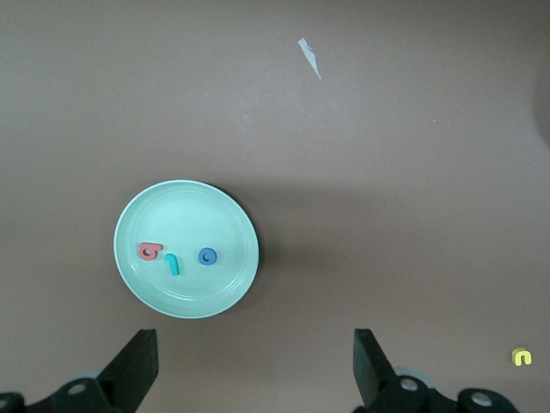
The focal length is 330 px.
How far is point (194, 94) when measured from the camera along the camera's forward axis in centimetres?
43.6

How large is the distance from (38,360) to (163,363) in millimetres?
199

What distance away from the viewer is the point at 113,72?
43.2 centimetres

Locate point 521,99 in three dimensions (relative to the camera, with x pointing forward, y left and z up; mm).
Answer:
(429, -317, 144)

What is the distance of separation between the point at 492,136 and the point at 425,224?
0.472 feet

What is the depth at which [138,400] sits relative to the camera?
0.428 feet

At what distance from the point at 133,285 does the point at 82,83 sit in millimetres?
279

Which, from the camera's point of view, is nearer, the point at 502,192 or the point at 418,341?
the point at 502,192

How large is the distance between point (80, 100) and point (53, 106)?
38 mm

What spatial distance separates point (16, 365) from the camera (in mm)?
521

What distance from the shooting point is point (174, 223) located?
46.8 centimetres

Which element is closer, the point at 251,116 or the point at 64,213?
the point at 251,116

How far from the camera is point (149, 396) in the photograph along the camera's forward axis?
1.734ft

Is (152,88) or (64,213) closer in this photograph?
(152,88)

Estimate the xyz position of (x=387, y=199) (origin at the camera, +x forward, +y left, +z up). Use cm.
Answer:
(45.8, -15.1, 1.5)

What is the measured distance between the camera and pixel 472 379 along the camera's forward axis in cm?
51.2

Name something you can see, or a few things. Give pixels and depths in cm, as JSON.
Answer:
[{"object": "green plate", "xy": [137, 284], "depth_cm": 47.0}]

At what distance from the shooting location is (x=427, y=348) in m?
0.503
